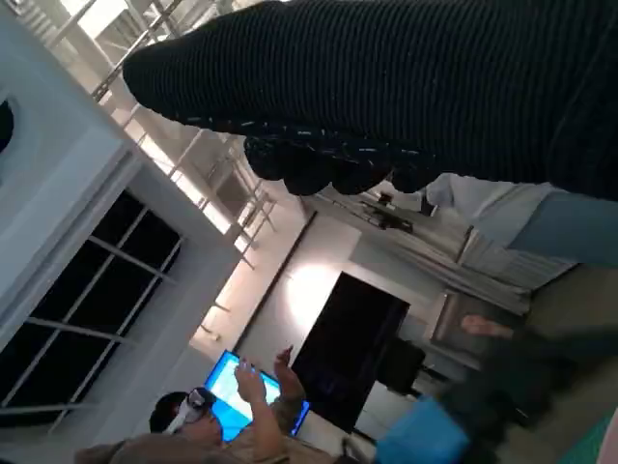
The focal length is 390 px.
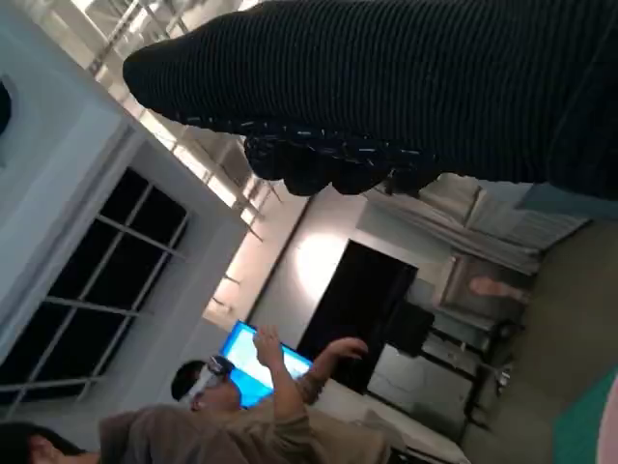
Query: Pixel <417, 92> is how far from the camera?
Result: It's roughly 6.7 cm from the lens.
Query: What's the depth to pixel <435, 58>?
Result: That's 6.4 cm.
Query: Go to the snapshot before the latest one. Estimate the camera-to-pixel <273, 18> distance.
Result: Roughly 7.1 cm.
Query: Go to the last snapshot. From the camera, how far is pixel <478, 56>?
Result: 6.2 cm, roughly.
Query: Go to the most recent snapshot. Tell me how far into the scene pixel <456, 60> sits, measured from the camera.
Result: Pixel <456, 60> sits about 6.3 cm away.
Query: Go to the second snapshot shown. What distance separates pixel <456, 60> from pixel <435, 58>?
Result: Best guess: 0.3 cm.
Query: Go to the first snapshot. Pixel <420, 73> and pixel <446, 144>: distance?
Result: Straight line: 1.2 cm.
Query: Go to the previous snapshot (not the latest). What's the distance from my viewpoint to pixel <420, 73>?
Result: Depth: 6.2 cm.
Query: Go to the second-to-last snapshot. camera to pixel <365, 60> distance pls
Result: The camera is 6.5 cm from pixel <365, 60>.
